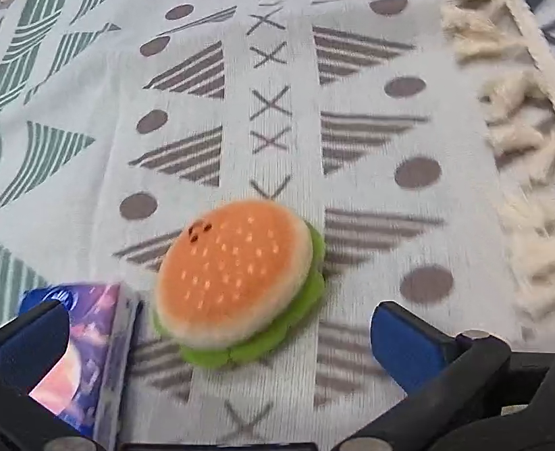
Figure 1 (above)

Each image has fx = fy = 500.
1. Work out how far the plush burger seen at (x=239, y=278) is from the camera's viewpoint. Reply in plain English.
Seen from the camera, the plush burger seen at (x=239, y=278) lies at a depth of 156 millimeters.
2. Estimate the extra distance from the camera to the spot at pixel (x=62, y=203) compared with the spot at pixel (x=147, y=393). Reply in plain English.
The depth gap between the spot at pixel (x=147, y=393) and the farther spot at pixel (x=62, y=203) is 55 millimeters.
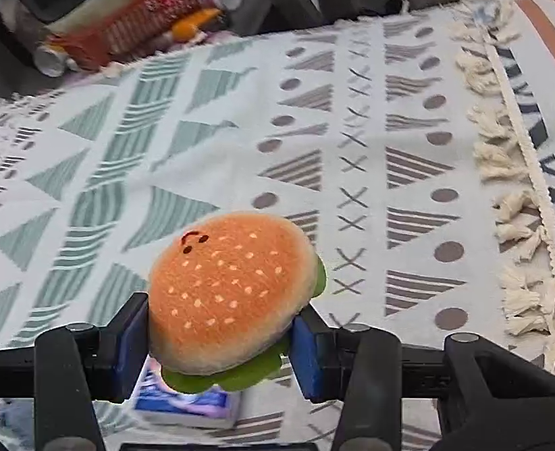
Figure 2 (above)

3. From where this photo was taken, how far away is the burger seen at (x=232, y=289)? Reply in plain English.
Along the camera's viewing axis, the burger seen at (x=232, y=289) is 122 millimeters out.
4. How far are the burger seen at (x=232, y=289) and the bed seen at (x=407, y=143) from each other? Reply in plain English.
The real-world distance between the burger seen at (x=232, y=289) and the bed seen at (x=407, y=143) is approximately 241 millimeters.
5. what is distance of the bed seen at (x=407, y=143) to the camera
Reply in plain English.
The bed seen at (x=407, y=143) appears at a camera distance of 330 millimeters.
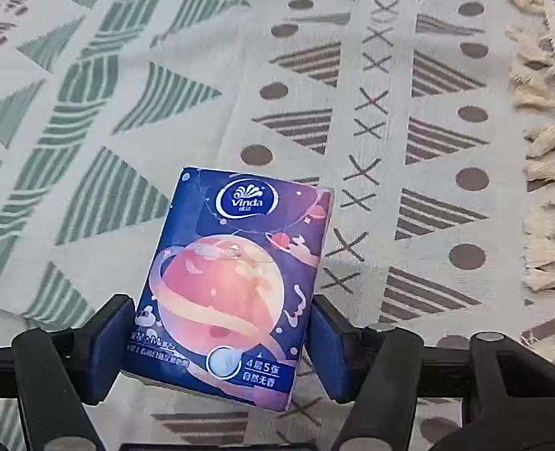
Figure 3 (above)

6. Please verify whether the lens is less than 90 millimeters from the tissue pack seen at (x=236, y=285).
nope
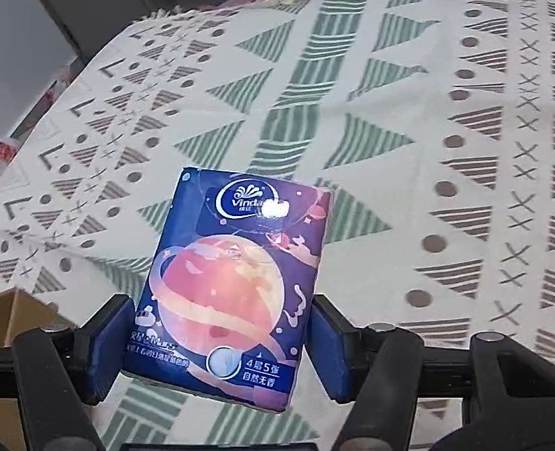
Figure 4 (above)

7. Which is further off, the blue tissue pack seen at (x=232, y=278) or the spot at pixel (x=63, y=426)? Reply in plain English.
Between the spot at pixel (x=63, y=426) and the blue tissue pack seen at (x=232, y=278), the one that lies farther from the camera is the blue tissue pack seen at (x=232, y=278).
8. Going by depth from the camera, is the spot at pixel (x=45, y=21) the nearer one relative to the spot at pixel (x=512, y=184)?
nope
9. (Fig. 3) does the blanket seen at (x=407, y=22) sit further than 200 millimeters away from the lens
yep
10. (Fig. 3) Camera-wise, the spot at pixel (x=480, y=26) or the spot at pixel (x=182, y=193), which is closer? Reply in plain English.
Checking the spot at pixel (x=480, y=26) against the spot at pixel (x=182, y=193), the one with less depth is the spot at pixel (x=182, y=193).
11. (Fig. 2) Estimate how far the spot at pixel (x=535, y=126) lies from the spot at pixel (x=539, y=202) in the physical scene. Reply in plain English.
The segment joining the spot at pixel (x=539, y=202) and the spot at pixel (x=535, y=126) has a length of 62 millimeters.
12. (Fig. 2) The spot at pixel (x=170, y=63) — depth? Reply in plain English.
In camera coordinates, the spot at pixel (x=170, y=63) has a depth of 524 millimeters.
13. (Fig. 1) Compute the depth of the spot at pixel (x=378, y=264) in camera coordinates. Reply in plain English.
The camera is separated from the spot at pixel (x=378, y=264) by 170 millimeters.
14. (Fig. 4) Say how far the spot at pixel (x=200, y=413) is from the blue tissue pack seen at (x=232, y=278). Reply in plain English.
Going straight from the spot at pixel (x=200, y=413) to the blue tissue pack seen at (x=232, y=278) covers 234 millimeters.
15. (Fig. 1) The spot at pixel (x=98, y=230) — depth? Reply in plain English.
The depth of the spot at pixel (x=98, y=230) is 216 millimeters.
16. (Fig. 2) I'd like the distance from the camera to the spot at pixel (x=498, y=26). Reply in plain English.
From where the picture was taken, the spot at pixel (x=498, y=26) is about 381 millimeters away.
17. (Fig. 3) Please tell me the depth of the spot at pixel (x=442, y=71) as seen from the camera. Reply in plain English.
Seen from the camera, the spot at pixel (x=442, y=71) lies at a depth of 278 millimeters.
